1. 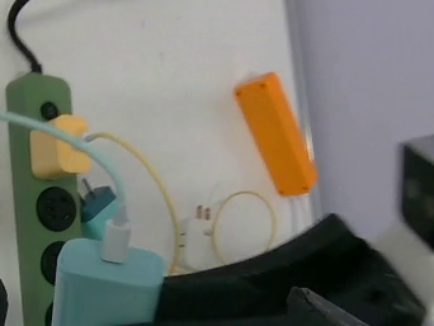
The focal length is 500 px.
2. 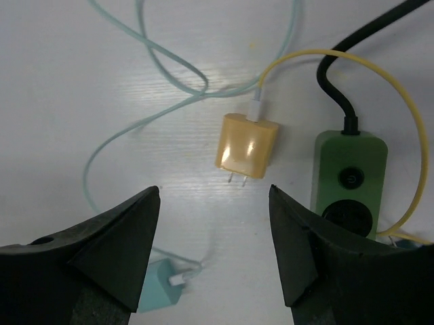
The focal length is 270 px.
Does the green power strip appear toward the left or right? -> right
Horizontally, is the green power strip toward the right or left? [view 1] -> left
